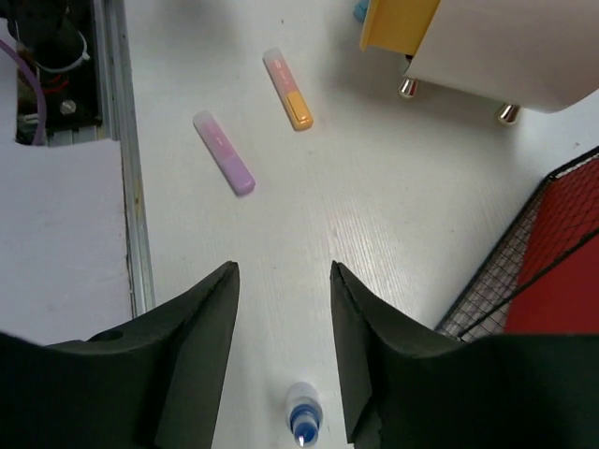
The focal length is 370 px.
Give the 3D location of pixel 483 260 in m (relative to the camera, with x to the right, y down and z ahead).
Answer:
(0.207, 0.034, 0.410)

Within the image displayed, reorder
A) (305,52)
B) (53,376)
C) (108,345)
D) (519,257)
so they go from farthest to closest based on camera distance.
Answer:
(305,52) → (519,257) → (108,345) → (53,376)

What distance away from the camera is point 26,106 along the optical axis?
0.456m

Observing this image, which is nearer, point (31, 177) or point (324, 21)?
point (31, 177)

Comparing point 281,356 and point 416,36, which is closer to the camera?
point 416,36

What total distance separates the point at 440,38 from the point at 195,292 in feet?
1.056

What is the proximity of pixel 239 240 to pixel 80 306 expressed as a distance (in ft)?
0.600

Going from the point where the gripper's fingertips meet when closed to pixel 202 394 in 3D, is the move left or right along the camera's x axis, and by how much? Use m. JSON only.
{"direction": "left", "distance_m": 0.020}

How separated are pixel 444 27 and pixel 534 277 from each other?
0.218 meters

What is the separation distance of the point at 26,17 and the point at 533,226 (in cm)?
58.7

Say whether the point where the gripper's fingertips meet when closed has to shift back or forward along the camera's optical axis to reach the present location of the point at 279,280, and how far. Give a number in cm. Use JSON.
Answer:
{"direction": "forward", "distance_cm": 25.4}

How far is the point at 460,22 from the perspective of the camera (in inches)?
11.87

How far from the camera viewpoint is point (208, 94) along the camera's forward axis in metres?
0.462

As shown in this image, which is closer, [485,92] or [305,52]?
[485,92]

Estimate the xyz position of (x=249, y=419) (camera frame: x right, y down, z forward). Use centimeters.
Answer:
(-5.1, 19.1, 36.7)

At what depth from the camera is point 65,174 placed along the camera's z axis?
43.2cm

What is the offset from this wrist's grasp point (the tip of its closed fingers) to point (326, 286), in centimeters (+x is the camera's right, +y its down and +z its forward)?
(3.5, 4.5, 25.2)

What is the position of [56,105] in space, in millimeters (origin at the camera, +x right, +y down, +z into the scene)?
(-300, -154, 447)

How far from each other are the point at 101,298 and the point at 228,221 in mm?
160

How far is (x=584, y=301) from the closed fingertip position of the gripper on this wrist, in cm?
26.7

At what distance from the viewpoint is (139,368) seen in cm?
6.0

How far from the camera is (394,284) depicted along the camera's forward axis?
40.3 cm

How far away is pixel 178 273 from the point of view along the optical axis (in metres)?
0.404

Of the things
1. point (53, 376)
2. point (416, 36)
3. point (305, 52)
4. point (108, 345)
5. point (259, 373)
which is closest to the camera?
point (53, 376)

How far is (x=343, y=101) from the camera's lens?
18.16 inches

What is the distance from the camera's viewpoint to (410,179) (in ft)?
1.427

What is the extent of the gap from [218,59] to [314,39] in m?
0.129
